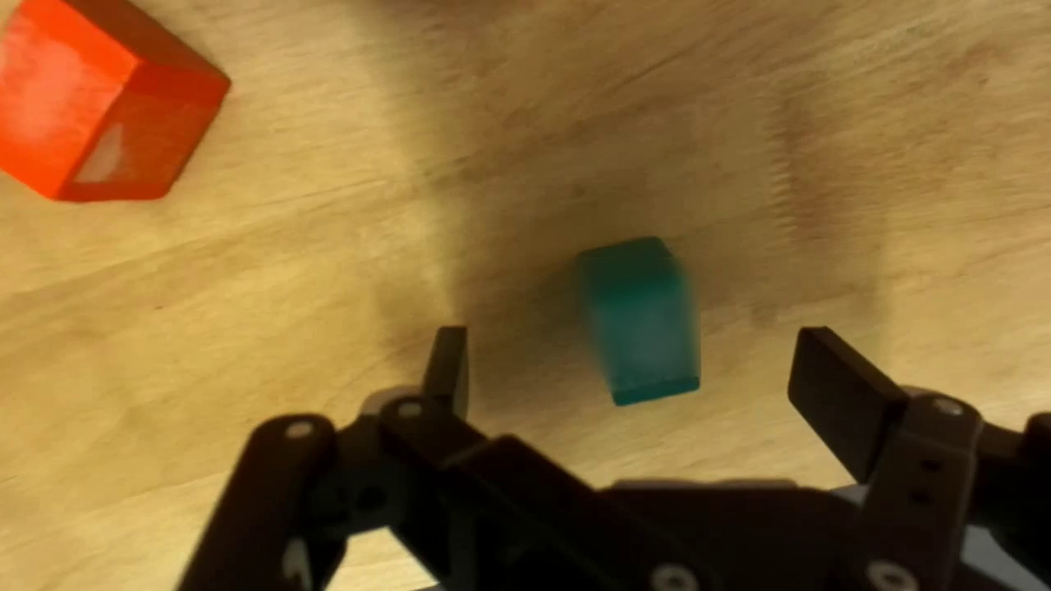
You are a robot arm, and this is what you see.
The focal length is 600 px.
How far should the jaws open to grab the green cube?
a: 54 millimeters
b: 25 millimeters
b
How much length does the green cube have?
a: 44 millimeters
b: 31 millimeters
a
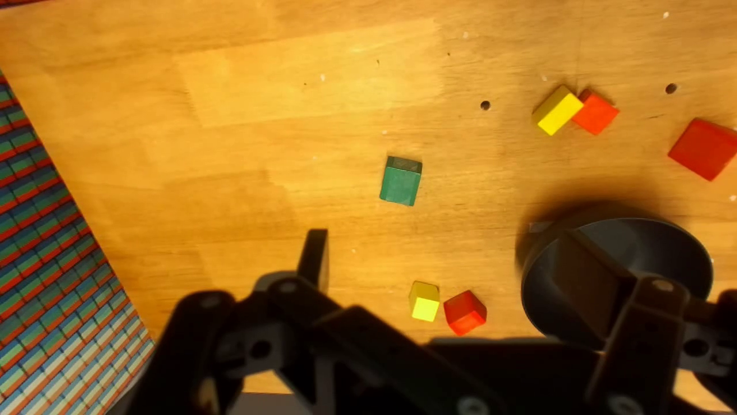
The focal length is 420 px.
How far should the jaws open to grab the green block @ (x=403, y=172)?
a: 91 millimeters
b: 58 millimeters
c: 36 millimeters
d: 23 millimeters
c
